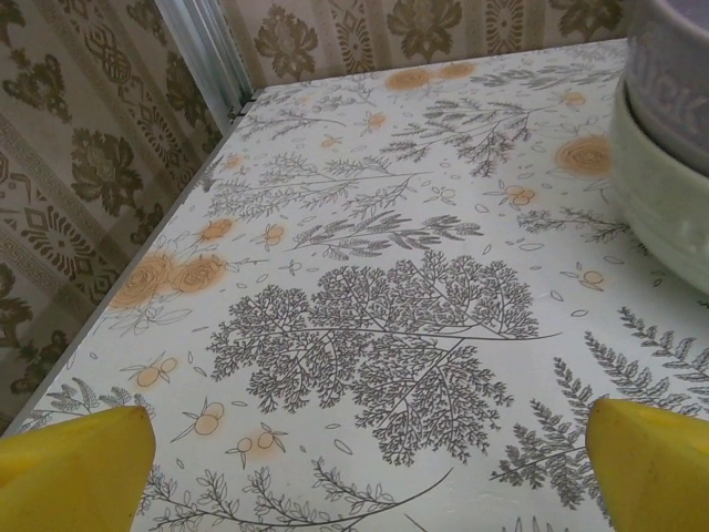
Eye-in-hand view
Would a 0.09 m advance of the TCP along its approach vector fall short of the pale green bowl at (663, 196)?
no

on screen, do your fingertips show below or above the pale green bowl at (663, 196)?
below

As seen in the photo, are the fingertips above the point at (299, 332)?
no

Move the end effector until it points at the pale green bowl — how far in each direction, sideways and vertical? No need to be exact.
0.10 m to the right; 0.03 m up

